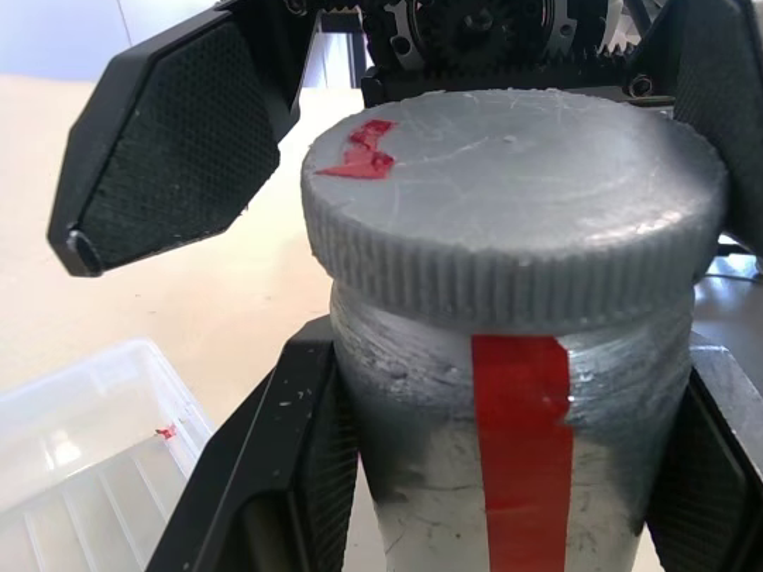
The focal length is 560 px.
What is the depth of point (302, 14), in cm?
10.3
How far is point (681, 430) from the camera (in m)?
0.070
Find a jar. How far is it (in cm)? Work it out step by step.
Location: (515, 486)
Endpoints: (339, 358), (688, 358)
Size in pixels = 688 - 339 = 349 px
Physical size ≈ 4.2 cm
Depth = focal length × physical size / size in pixels = 560 × 4.2 / 349 = 6.7 cm
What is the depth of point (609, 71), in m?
0.116
